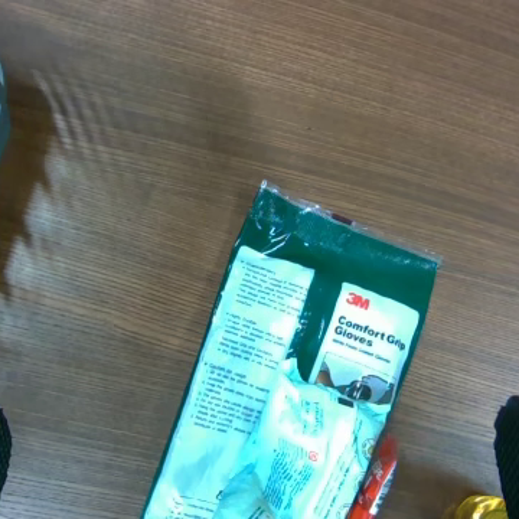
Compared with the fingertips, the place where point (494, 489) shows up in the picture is lower.
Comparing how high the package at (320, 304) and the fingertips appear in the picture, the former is higher.
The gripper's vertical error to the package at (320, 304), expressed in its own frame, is 0.085 m down.
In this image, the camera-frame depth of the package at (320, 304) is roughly 0.300 m.
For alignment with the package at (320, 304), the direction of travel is right.
